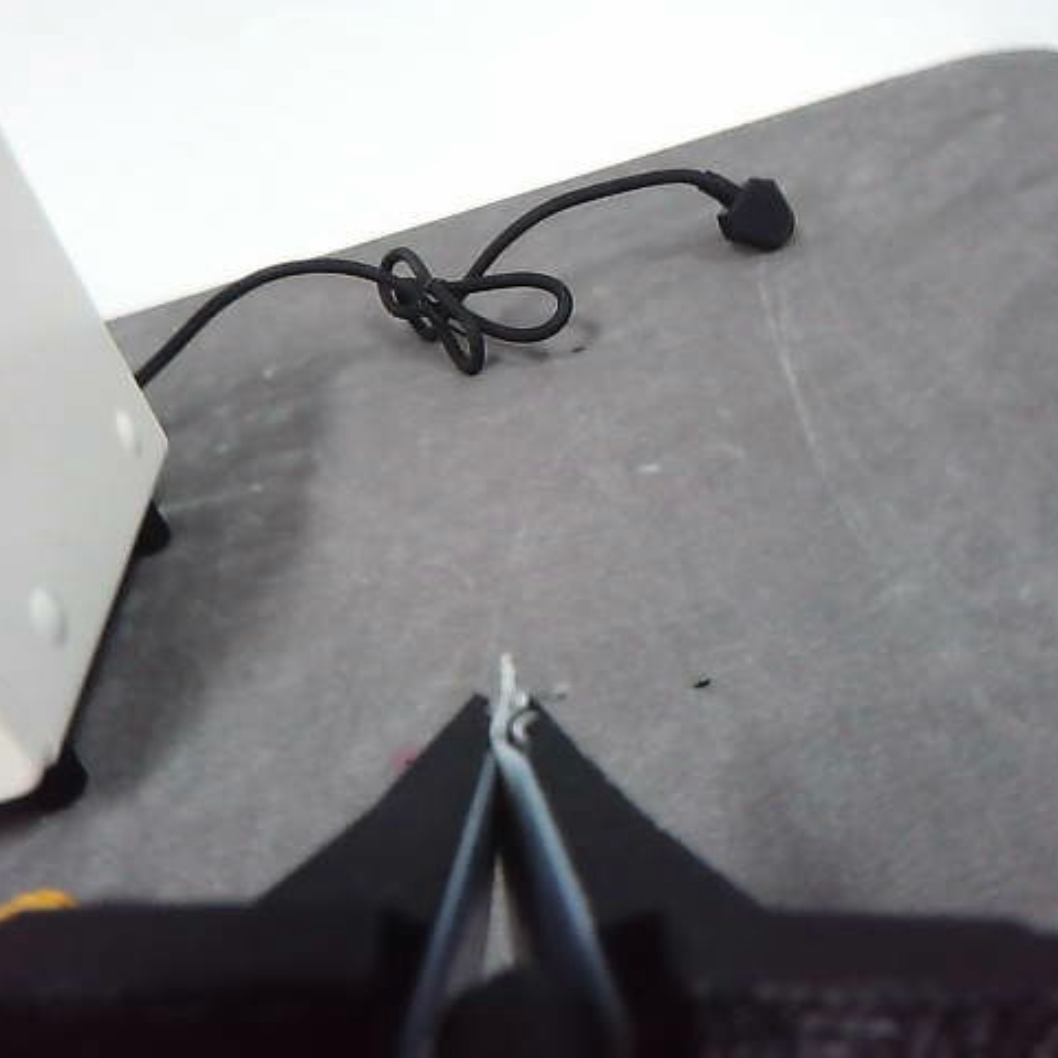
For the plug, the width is 3.7 centimeters.
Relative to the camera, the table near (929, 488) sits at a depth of 33.3 centimeters.
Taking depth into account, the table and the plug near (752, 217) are 23.1 centimeters apart.
